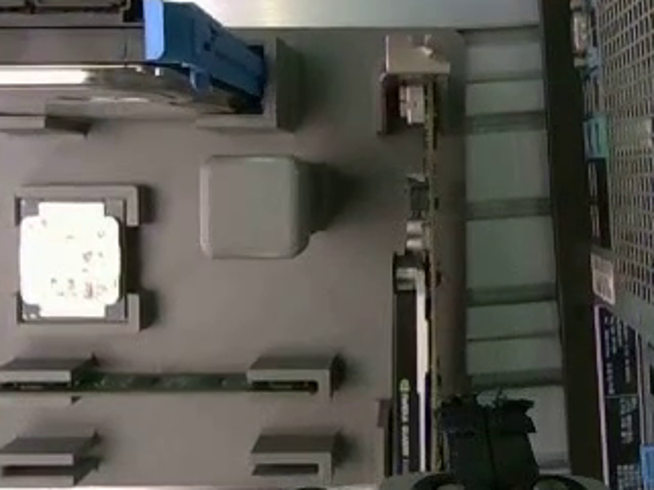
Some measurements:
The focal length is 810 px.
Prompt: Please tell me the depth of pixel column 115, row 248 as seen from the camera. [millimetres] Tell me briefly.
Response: Pixel column 115, row 248 has a depth from the camera of 364mm.

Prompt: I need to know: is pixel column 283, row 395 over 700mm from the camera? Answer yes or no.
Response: No.

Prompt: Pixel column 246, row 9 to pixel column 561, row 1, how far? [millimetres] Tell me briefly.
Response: Measured point to point, pixel column 246, row 9 and pixel column 561, row 1 are 142mm apart.

